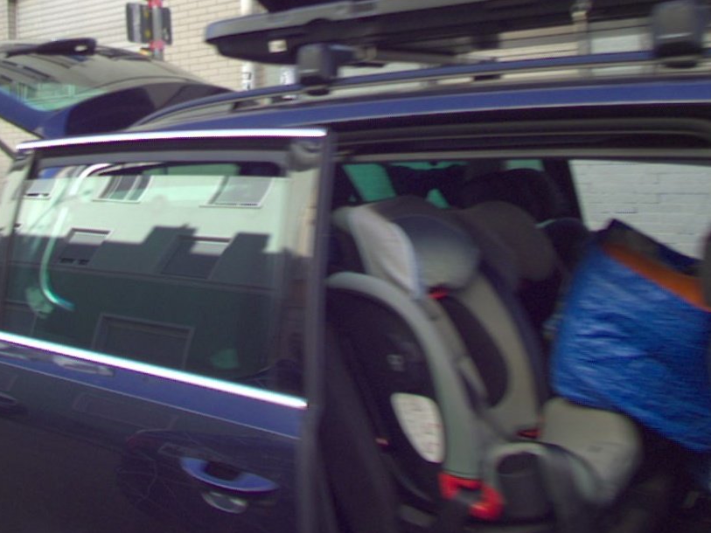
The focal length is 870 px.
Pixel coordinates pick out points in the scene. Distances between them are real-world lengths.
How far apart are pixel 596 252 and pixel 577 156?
1.83 feet

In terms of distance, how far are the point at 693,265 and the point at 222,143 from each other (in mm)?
1084

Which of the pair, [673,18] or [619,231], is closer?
[673,18]

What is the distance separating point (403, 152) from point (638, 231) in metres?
0.76

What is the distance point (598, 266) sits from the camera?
2.26 meters

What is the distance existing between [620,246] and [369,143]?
24.8 inches

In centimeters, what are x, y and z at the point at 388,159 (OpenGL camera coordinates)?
(7, 22, -186)

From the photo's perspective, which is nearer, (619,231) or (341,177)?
(341,177)

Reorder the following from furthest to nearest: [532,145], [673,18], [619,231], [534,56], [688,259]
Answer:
[619,231] → [688,259] → [534,56] → [532,145] → [673,18]

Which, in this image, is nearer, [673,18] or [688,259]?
[673,18]

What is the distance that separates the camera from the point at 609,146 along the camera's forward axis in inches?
66.3

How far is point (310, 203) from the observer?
175 centimetres

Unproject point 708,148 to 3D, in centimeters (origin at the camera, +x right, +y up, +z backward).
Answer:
(59, 20, -160)

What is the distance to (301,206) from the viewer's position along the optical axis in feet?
6.19

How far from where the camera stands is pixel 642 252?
2032mm

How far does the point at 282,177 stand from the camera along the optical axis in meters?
1.77

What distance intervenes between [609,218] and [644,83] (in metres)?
0.79

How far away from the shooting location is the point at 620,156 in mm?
1730

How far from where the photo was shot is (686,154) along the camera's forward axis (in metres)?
1.66

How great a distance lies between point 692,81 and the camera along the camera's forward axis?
5.16 feet

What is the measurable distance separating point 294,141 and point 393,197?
367 mm

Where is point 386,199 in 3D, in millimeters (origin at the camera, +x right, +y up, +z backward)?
(65, 156, -2082)

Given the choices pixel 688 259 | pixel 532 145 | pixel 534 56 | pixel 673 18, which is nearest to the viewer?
pixel 673 18
